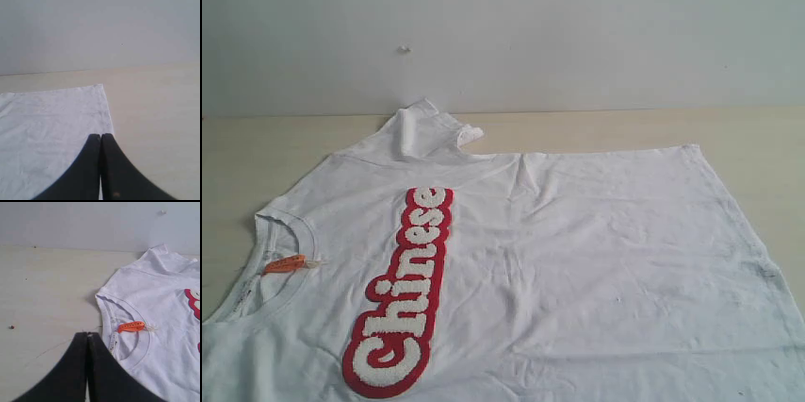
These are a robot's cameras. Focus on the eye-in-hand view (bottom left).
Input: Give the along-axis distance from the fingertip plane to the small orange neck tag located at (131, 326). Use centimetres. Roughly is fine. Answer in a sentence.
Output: The forward offset of the small orange neck tag located at (131, 326) from the gripper's fingertips along the tool axis is 22 centimetres.
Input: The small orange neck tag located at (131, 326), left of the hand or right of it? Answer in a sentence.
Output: To line up with the small orange neck tag located at (131, 326), the gripper must shift right.
